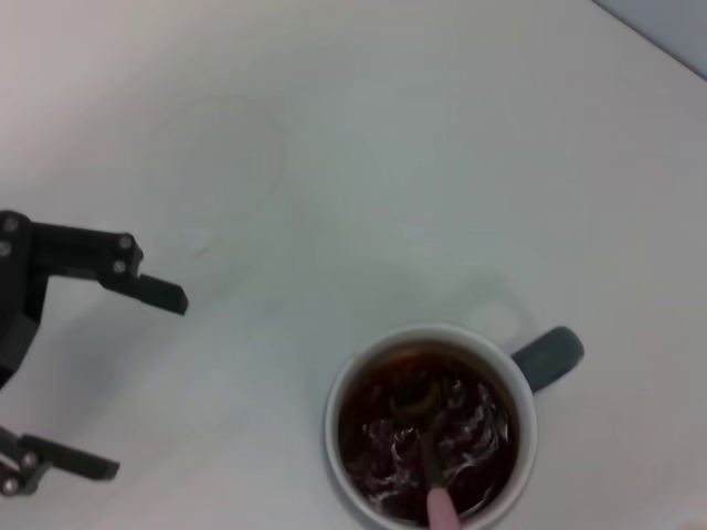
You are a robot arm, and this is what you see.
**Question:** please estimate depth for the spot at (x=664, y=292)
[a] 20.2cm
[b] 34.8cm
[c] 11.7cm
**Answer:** b

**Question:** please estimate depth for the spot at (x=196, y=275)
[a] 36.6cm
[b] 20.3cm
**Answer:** a

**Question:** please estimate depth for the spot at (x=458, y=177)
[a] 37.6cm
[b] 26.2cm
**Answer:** a

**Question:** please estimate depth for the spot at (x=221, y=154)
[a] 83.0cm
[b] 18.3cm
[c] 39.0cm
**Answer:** c

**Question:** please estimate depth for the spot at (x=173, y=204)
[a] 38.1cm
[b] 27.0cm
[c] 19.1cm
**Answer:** a

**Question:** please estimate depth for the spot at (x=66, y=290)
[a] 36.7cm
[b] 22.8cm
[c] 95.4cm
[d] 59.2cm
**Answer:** a

